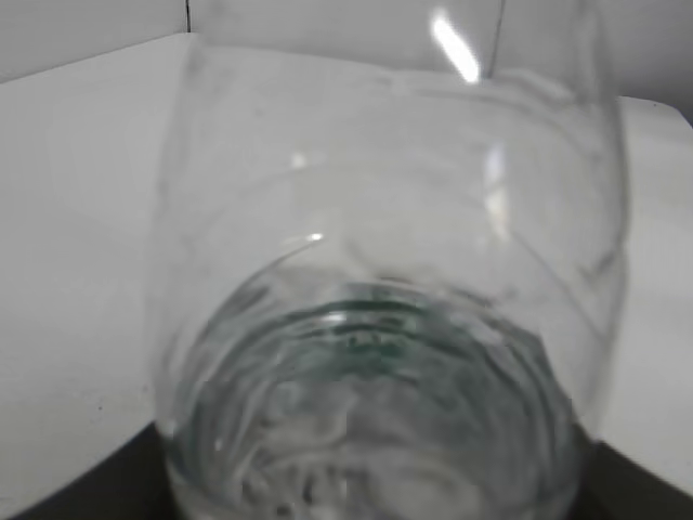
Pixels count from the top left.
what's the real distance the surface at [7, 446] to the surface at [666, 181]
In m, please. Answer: 0.440 metres
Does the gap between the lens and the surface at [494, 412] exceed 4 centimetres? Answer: yes
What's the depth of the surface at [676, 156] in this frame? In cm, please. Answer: 46.2 centimetres
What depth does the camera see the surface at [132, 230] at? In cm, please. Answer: 26.0 centimetres
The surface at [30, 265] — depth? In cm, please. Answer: 22.4 centimetres
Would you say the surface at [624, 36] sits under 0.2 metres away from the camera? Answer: no
